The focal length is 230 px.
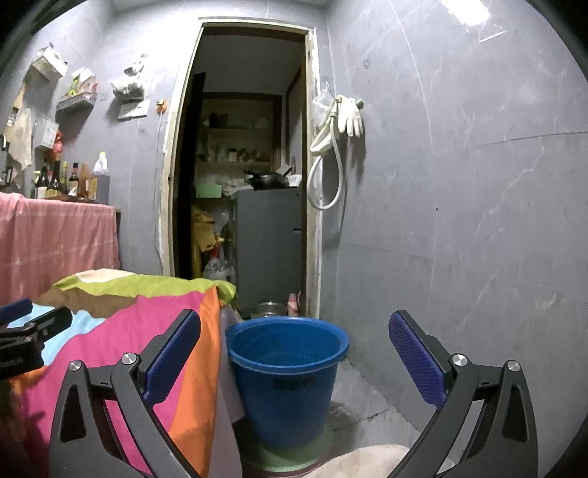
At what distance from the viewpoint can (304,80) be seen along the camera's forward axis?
105.3 cm

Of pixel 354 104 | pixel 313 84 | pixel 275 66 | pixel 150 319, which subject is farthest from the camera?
pixel 275 66

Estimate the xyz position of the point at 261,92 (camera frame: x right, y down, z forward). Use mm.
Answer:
(-329, -1675, 2066)

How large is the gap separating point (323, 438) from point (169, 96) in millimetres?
1526

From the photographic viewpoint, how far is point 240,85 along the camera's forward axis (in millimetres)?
1870

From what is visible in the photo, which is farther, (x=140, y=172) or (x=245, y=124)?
(x=245, y=124)

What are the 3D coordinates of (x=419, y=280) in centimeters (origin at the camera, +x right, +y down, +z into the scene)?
(37.8, 10.5, 58.5)

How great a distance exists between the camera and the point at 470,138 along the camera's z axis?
1.209 feet

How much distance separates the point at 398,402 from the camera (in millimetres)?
595

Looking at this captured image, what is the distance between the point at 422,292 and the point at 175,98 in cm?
129.6

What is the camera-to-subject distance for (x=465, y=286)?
42.2cm

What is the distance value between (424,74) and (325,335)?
0.811 m

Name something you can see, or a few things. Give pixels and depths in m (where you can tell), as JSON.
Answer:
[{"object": "blue bucket", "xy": [289, 371], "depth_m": 0.323}, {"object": "grey cabinet", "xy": [270, 246], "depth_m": 1.403}, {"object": "hose", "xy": [335, 144], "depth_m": 0.899}, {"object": "metal pot", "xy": [268, 309], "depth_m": 1.357}, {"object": "open doorway", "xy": [250, 184]}]

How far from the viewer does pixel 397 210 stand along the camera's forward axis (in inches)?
26.86

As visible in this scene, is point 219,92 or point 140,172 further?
point 219,92

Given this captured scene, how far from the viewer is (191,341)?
98 mm

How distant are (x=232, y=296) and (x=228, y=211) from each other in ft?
5.529

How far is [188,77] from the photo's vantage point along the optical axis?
2.767ft
